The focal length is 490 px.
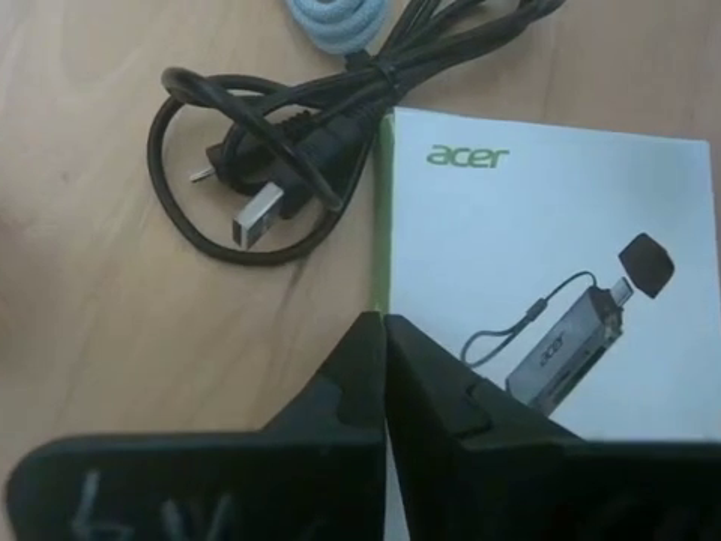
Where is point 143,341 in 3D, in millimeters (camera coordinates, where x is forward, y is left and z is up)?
(110, 50, -16)

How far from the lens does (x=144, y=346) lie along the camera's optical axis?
110 millimetres

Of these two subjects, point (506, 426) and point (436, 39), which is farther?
point (436, 39)

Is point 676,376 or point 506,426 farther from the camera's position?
point 676,376

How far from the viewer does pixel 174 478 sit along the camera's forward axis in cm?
3.5

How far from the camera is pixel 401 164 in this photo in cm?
11.9

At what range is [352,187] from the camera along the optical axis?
4.70 inches

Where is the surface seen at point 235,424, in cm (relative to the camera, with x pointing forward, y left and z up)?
(11.1, 2.9, -3.5)

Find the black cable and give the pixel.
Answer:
[287,151]

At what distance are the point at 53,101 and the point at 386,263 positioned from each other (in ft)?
0.294

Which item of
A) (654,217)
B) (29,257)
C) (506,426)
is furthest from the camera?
(654,217)

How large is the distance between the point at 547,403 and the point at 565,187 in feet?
0.176

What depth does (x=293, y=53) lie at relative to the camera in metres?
0.126

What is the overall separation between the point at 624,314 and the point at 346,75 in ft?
0.296

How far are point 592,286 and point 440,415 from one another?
74 mm

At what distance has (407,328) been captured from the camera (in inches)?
3.94

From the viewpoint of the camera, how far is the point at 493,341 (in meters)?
0.116

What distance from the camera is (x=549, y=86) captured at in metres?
0.136
